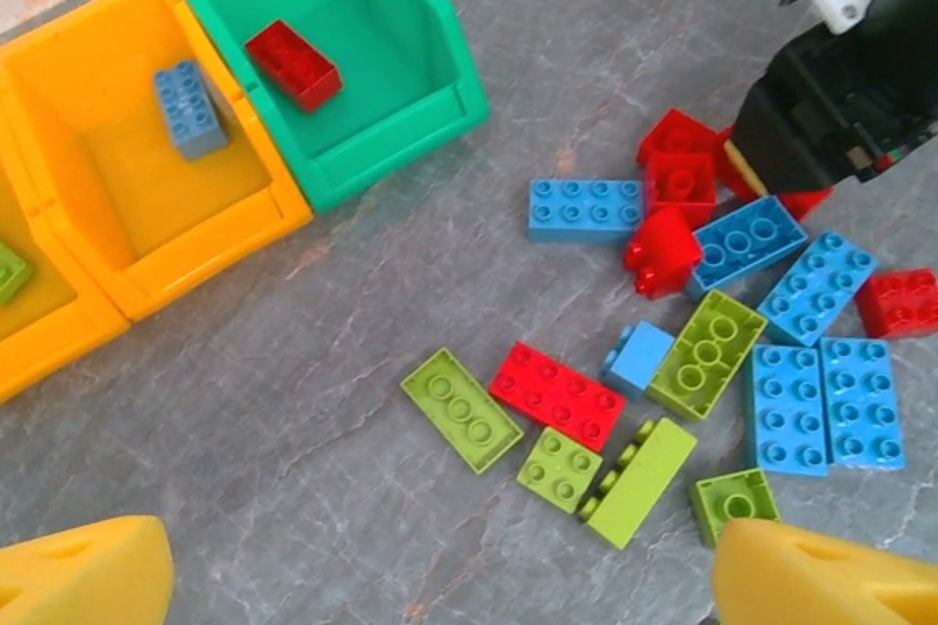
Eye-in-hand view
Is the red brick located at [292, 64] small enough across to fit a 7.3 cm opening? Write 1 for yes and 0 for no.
1
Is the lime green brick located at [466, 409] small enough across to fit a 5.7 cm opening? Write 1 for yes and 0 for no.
1
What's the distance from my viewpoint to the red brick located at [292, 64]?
About 42.2 cm
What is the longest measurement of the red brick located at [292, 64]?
About 6.7 cm
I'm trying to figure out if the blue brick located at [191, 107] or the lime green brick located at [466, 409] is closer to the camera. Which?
The lime green brick
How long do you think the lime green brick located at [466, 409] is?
About 6.6 cm
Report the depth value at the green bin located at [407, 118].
About 37.0 cm
